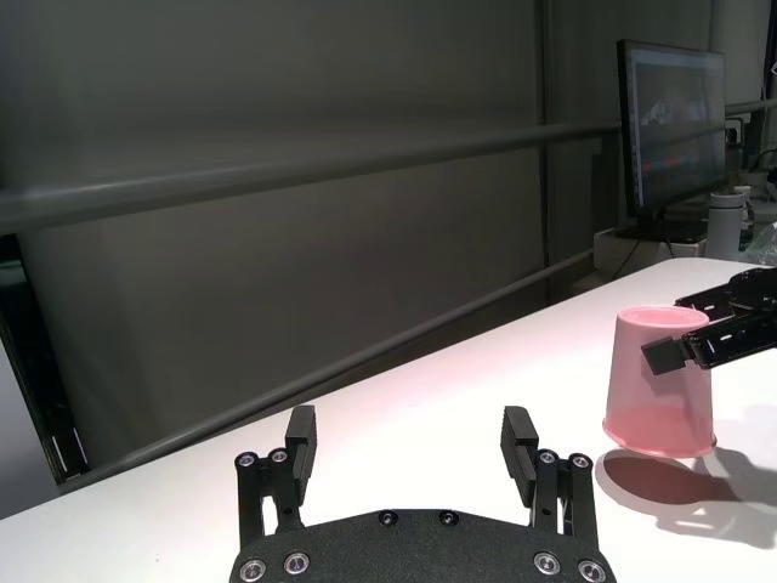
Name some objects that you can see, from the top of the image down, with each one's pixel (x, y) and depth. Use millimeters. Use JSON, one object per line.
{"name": "black computer monitor", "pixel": [671, 98], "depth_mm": 1130}
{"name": "white bottle", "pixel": [725, 214], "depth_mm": 1051}

